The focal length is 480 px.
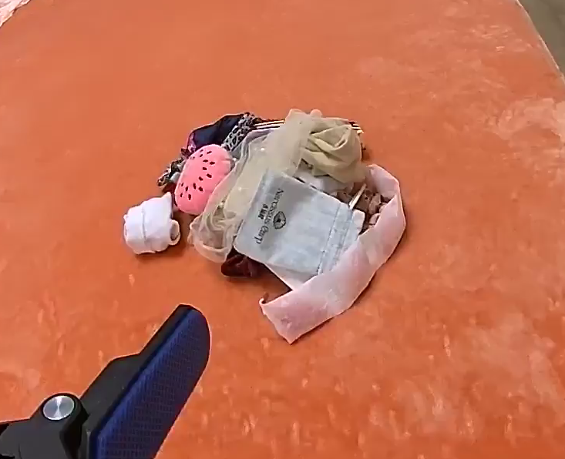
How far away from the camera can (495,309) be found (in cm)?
34.3

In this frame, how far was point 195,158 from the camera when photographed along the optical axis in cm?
47.2

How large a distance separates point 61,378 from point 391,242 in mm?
342

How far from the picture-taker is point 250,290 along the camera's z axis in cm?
42.3

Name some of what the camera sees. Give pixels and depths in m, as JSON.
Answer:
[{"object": "small heap mid-bed", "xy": [321, 12], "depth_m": 0.722}, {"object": "pink strip", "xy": [336, 289], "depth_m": 0.377}, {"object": "trash", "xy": [274, 205], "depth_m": 0.400}, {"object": "sock", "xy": [151, 228], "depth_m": 0.459}]

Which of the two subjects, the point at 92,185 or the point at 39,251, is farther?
the point at 92,185

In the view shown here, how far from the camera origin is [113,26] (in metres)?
0.927

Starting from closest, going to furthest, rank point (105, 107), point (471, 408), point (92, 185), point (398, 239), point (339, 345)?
point (471, 408)
point (339, 345)
point (398, 239)
point (92, 185)
point (105, 107)

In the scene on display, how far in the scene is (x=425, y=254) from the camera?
396mm

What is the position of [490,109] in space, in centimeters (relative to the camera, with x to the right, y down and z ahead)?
(23.2, -13.4, 48.4)

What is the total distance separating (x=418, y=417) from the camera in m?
0.312

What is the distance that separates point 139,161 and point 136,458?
53.9 centimetres

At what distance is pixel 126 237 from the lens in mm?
464

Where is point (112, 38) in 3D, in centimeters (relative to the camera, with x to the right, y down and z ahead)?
(-36.9, -36.9, 88.0)

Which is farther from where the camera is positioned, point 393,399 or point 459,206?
point 459,206

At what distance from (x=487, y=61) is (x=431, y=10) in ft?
0.565

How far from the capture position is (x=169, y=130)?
61.4 cm

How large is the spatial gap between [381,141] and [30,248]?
1.479 feet
